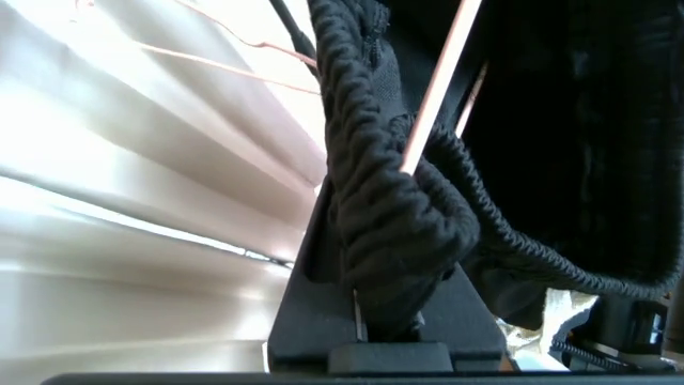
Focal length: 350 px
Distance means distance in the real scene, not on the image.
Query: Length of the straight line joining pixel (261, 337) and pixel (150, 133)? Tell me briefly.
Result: 68.0 centimeters
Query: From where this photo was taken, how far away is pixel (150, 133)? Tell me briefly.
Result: Around 64.4 centimeters.
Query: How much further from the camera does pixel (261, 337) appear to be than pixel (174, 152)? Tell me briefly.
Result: Looks like 32.5 centimeters.
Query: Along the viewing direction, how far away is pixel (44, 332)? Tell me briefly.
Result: Maybe 52.0 centimeters.
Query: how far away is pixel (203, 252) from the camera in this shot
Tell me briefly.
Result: Depth: 78.9 centimeters.
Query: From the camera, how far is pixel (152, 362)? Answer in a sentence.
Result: Pixel (152, 362) sits about 72.4 centimeters away.
